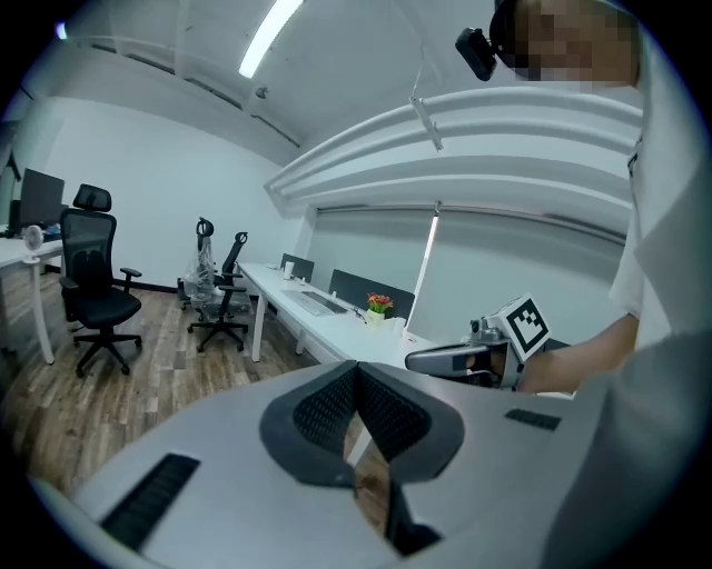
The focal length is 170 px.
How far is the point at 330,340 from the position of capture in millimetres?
671

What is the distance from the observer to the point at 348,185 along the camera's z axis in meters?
1.805

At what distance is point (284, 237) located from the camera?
268.6 cm

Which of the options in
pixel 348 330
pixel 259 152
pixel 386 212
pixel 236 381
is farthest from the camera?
pixel 259 152

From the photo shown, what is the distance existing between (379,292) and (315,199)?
1783 millimetres

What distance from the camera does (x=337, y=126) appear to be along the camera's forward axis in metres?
2.080

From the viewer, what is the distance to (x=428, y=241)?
4.344ft

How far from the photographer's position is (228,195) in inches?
82.56

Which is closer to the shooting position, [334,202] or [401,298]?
[401,298]

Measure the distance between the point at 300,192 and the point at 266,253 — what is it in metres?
1.221

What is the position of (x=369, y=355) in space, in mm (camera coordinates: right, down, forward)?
(53, 291, 632)

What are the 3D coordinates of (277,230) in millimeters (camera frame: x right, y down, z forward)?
(-1437, -930, 2844)

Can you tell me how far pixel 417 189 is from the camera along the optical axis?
122.9 cm

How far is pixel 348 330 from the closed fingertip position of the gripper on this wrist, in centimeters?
75.1

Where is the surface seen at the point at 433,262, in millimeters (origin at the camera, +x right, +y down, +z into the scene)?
(617, -150, 1282)

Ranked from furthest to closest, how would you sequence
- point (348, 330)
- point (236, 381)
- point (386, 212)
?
point (386, 212) → point (236, 381) → point (348, 330)

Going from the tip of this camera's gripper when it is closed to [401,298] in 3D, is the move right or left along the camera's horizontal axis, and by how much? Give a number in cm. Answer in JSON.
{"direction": "right", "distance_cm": 28.6}

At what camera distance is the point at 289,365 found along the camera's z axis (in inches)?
58.91

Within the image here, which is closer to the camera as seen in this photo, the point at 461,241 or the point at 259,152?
the point at 461,241

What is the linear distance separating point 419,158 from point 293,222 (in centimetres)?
210.2

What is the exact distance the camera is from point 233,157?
196.0cm

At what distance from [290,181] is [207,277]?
1.747m

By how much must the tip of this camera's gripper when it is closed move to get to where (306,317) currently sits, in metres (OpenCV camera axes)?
(-0.273, 0.137, 0.754)

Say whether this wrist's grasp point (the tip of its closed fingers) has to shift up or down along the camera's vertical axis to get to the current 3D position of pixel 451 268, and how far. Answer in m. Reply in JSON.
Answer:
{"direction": "up", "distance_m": 0.153}

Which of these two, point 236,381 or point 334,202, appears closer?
point 236,381

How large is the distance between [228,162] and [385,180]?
98.30 inches

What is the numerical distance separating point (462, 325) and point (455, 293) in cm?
23.2
